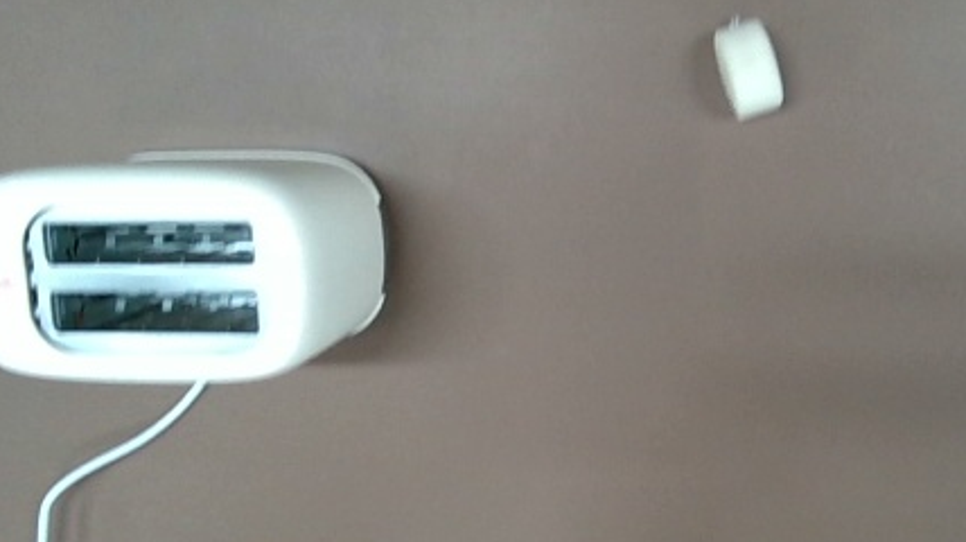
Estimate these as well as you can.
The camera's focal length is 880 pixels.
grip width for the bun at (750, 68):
4 cm
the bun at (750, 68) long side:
7 cm
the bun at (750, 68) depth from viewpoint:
59 cm
